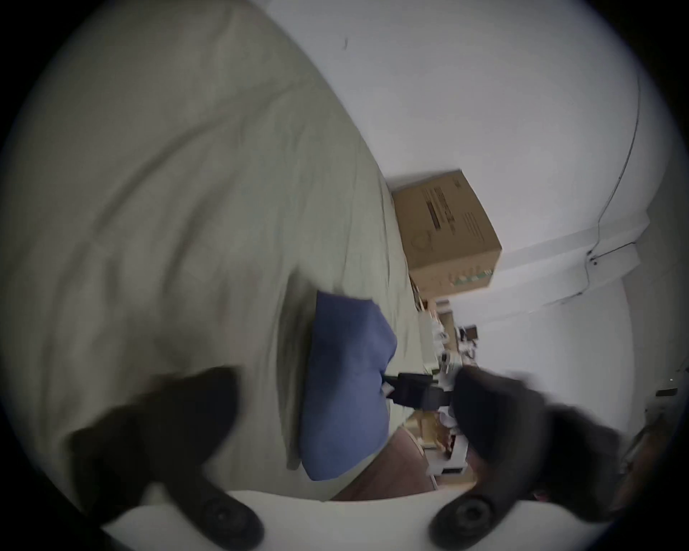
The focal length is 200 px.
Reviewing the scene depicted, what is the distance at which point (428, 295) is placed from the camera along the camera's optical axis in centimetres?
131.6

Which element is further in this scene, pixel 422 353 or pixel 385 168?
pixel 385 168

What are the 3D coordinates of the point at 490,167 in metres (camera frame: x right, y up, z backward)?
(0.943, 0.706, -0.981)

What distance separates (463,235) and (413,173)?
1.689 ft

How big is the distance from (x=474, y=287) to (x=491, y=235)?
51.4cm

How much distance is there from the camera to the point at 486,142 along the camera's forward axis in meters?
0.82

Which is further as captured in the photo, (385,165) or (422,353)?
(385,165)

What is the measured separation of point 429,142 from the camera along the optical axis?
0.90 meters

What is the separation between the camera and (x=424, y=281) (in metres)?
1.09

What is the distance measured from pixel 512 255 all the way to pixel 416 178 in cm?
184.4

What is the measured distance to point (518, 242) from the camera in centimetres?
170.7

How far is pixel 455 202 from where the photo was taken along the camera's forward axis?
0.98m

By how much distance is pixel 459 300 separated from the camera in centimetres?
292.2

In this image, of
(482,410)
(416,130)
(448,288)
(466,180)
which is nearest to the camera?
(482,410)

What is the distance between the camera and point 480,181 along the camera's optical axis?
110.4 centimetres

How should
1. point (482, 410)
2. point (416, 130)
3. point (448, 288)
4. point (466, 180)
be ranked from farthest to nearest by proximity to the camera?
1. point (448, 288)
2. point (466, 180)
3. point (416, 130)
4. point (482, 410)

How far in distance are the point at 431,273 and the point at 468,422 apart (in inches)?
40.57

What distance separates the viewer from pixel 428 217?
3.372 ft

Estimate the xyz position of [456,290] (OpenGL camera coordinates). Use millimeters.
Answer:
(747, -91, -1235)

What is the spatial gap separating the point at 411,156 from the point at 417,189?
21.4 cm

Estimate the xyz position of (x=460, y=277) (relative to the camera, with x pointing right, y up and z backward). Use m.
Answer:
(0.663, -0.004, -1.049)

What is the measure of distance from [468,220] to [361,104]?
0.78 meters
